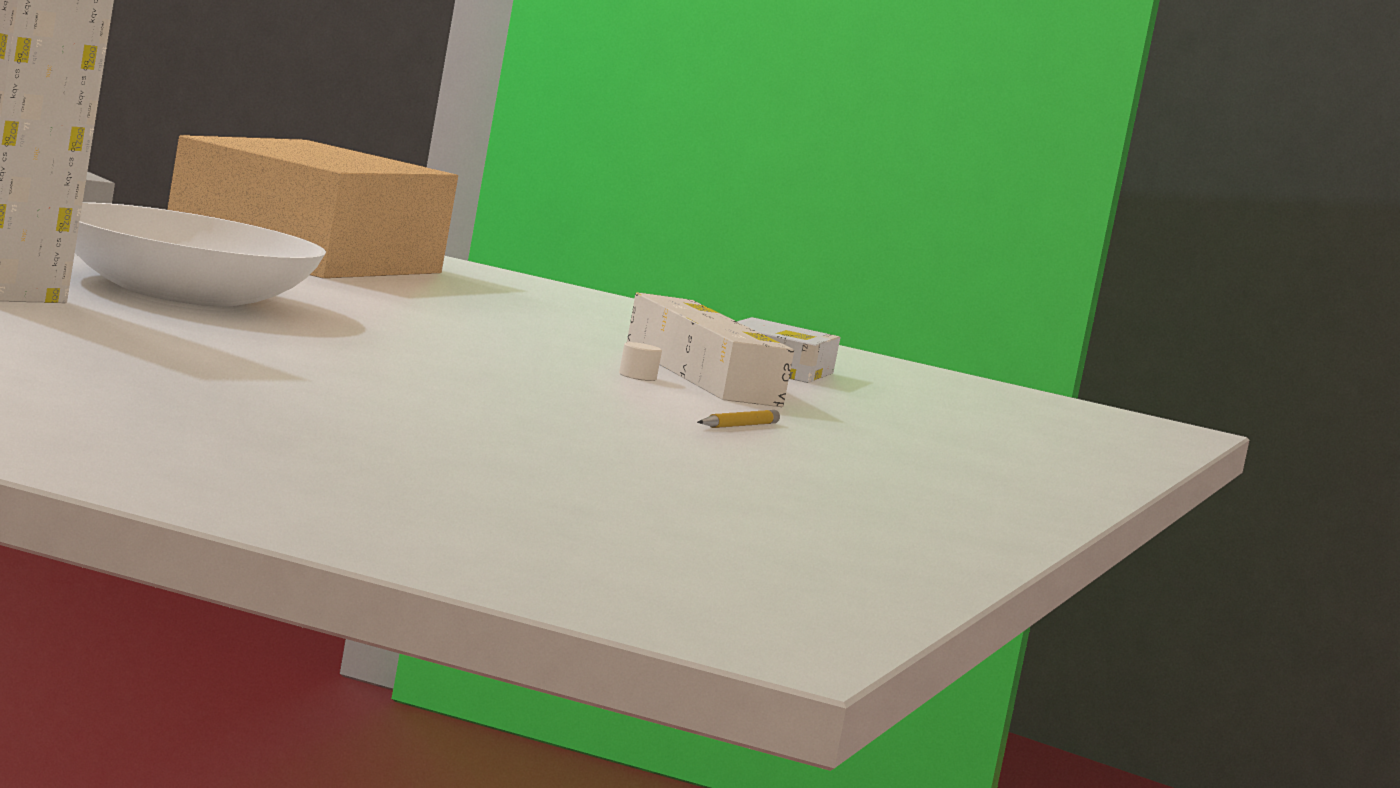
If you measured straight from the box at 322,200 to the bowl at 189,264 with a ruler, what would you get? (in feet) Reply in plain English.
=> The real-world distance between the box at 322,200 and the bowl at 189,264 is approximately 1.0 feet.
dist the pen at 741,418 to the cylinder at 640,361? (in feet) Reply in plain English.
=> A straight line from the pen at 741,418 to the cylinder at 640,361 would be 0.5 feet long.
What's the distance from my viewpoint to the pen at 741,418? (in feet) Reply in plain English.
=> The pen at 741,418 sits 6.2 feet from the camera.
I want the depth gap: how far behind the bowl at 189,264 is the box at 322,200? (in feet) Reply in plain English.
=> The additional distance from the camera to the box at 322,200, beyond the bowl at 189,264, is 1.0 feet.
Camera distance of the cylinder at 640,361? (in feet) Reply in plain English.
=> The image puts the cylinder at 640,361 at a depth of 6.6 feet.
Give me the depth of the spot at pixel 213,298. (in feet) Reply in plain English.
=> The distance from the camera to the spot at pixel 213,298 is 6.4 feet.
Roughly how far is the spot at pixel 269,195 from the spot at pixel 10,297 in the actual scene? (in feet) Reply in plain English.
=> The segment joining the spot at pixel 269,195 and the spot at pixel 10,297 has a length of 1.4 feet.
